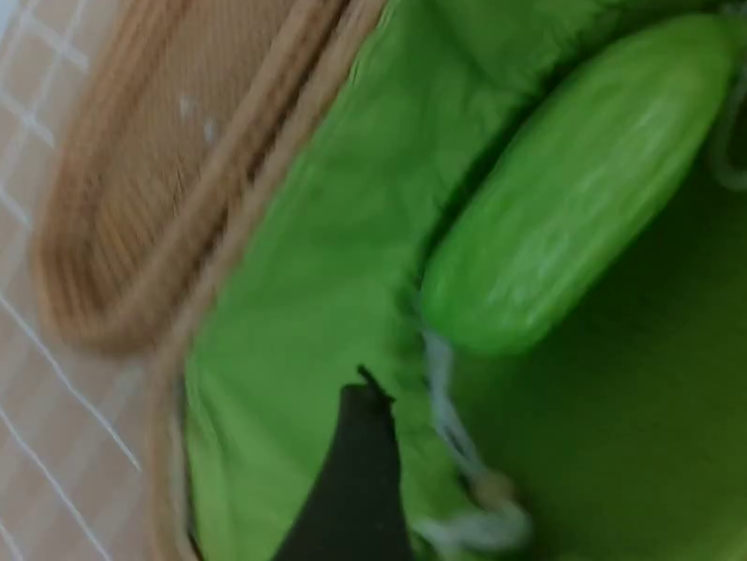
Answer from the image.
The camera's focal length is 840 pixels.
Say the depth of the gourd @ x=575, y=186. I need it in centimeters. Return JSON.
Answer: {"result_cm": 22.6}
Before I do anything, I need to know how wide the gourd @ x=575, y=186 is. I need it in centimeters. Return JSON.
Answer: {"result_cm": 4.3}
